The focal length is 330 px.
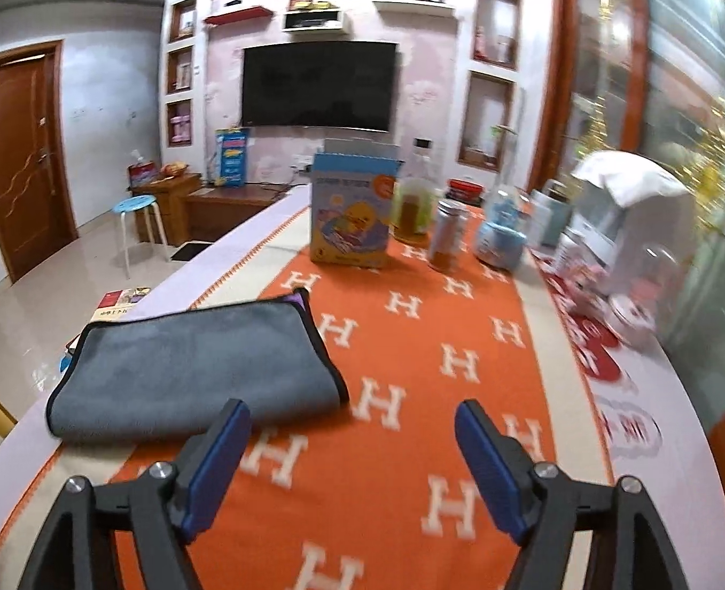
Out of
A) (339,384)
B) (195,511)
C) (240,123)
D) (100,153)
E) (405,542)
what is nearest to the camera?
(195,511)

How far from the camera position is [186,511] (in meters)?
0.06

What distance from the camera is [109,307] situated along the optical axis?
639 mm

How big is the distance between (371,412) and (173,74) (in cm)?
297.6

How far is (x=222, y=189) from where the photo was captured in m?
2.25

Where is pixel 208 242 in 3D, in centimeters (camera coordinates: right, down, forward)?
(-116.3, -41.2, 227.1)

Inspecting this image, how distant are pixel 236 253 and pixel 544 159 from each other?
4.929 ft

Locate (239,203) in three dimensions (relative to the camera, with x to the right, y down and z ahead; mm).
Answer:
(-837, -638, 2077)

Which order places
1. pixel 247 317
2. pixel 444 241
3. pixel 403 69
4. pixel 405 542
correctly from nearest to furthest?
pixel 405 542 → pixel 247 317 → pixel 444 241 → pixel 403 69

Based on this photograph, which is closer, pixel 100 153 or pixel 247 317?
pixel 247 317

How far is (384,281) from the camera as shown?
49.3cm

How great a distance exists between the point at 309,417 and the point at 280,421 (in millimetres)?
28

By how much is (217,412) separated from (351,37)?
7.677ft

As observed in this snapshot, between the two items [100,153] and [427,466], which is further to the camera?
[100,153]

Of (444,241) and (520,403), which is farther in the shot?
(444,241)

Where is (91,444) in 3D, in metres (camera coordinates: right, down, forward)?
(-0.251, 0.133, 0.199)

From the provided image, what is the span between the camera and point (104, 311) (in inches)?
24.80

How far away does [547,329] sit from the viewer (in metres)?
0.43

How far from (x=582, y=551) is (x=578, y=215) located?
0.71 metres

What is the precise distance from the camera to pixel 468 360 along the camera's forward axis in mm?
362

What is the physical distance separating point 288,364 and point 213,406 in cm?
8.5

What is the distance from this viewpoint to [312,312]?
41.2 centimetres

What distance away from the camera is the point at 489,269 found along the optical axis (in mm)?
574
